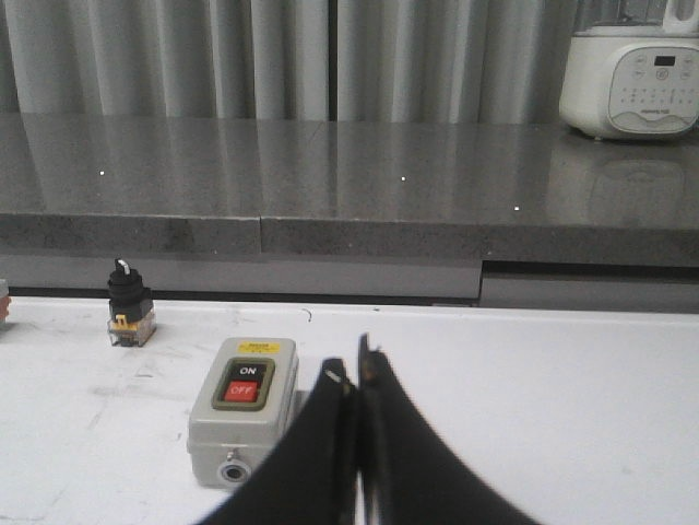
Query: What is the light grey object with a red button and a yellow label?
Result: An on/off switch box
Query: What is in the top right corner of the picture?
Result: It is a white kitchen appliance with a control panel of buttons.
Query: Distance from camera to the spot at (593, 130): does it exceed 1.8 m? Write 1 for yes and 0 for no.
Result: 0
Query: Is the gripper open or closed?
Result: The gripper is closed, with its fingertips nearly together.
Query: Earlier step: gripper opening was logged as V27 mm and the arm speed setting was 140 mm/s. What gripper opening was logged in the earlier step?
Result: The gripper opening was logged as V27 mm.
